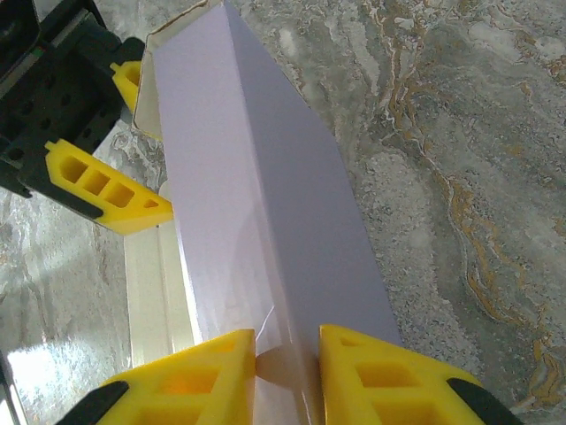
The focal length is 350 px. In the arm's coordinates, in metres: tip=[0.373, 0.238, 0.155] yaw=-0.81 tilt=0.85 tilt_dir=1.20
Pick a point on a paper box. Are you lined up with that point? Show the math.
Paper box: pixel (278, 260)
Going straight down, the gripper lands at: (288, 343)
Error right in the image ≈ -0.002 m
Error up in the image ≈ 0.023 m
Image right, in the arm's axes = (cos(yaw), sin(yaw)) = (cos(-0.81), sin(-0.81)) = (0.689, -0.724)
Image up, in the arm's axes = (-sin(yaw), cos(yaw)) = (0.724, 0.689)
Move = error right × image right + error up × image up = -0.002 × (0.689, -0.724) + 0.023 × (0.724, 0.689) = (0.015, 0.017) m
Target = tip + move = (0.373, 0.238) + (0.015, 0.017) = (0.388, 0.255) m
Distance to move = √(0.015² + 0.017²) = 0.023 m
Lined up (within 0.02 m)? 0.023 ≥ 0.02, so no
